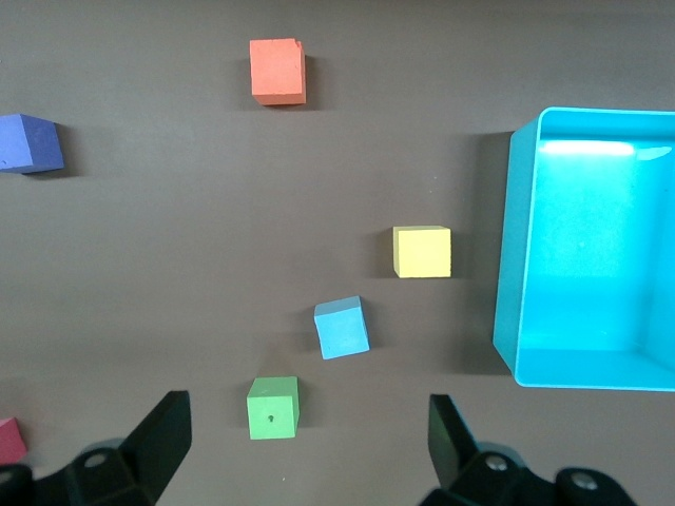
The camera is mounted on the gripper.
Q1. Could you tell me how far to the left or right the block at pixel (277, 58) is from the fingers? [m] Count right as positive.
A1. -0.058

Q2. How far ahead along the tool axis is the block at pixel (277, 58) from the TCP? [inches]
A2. 13.3

